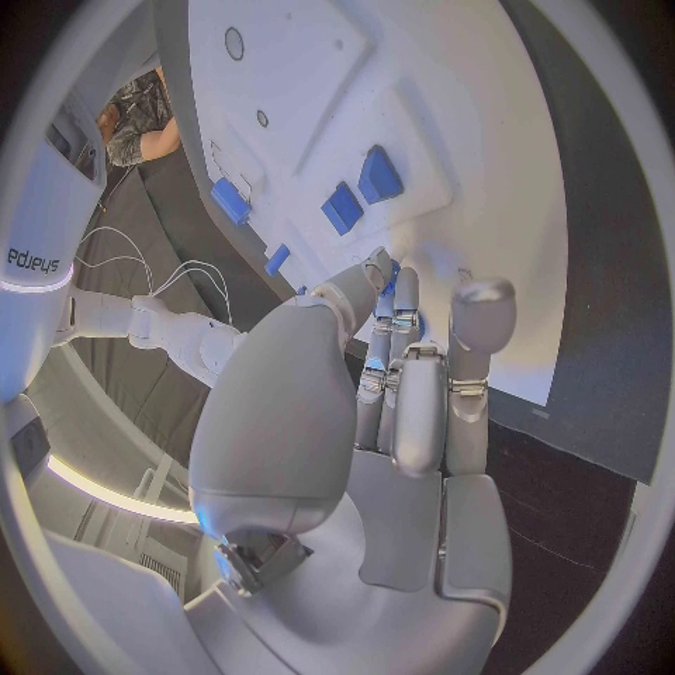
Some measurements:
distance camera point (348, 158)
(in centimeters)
9.3
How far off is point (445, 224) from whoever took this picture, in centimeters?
9.2
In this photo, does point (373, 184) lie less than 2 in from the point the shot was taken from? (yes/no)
No.
